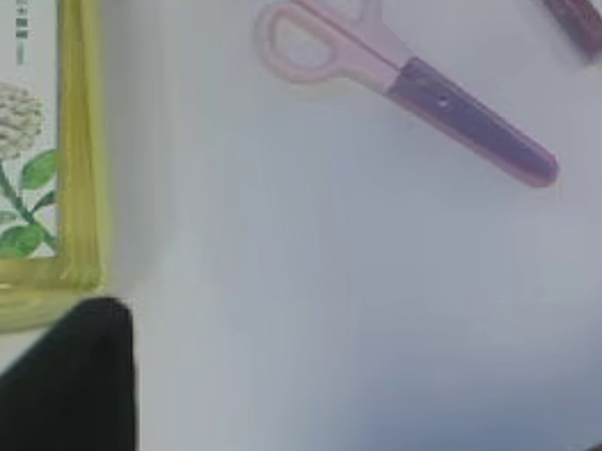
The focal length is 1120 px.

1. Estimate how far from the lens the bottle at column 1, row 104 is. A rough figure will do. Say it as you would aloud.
thirty-three centimetres
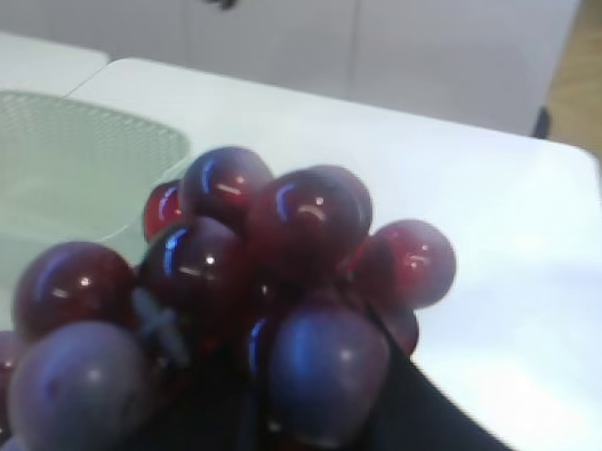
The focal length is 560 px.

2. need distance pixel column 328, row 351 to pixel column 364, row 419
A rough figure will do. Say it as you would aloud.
one centimetre
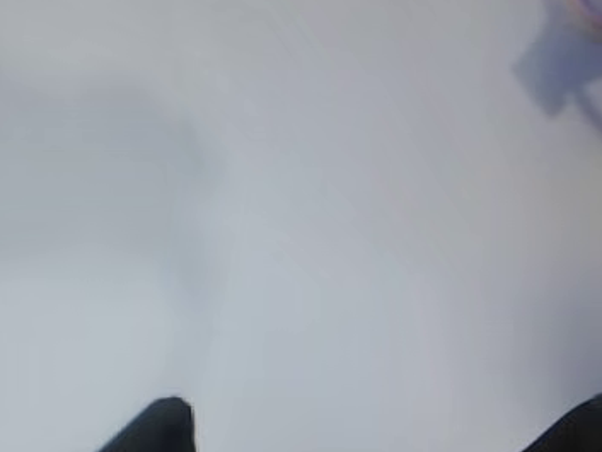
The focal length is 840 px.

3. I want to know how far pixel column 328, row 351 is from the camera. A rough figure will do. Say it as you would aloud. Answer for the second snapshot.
nine centimetres
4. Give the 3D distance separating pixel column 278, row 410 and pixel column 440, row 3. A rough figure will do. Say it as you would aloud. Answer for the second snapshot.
ninety-three centimetres
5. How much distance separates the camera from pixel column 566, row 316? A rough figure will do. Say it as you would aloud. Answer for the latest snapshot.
thirty-five centimetres
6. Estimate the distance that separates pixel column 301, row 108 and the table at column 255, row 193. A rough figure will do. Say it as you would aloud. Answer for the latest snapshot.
four centimetres
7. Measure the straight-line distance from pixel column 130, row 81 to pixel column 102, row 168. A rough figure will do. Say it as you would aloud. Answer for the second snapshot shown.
twenty-three centimetres
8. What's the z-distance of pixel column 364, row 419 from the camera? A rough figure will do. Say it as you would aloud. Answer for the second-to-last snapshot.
eight centimetres
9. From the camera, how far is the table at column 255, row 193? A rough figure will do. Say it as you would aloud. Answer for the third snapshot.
thirty-five centimetres
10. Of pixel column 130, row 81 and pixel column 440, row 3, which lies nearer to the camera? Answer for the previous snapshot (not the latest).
pixel column 130, row 81
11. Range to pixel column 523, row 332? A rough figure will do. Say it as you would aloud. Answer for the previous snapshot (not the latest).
forty-four centimetres
